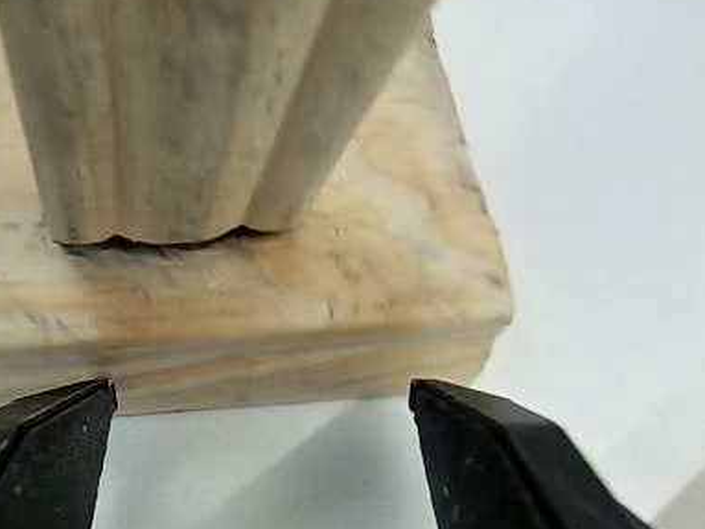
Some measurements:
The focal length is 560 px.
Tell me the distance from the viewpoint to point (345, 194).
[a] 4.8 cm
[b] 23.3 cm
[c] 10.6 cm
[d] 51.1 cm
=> [c] 10.6 cm
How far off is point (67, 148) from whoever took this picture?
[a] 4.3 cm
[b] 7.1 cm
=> [b] 7.1 cm
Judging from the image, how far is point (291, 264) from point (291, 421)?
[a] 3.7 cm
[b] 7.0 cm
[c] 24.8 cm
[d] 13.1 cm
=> [a] 3.7 cm
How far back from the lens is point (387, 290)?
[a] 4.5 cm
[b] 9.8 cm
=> [b] 9.8 cm
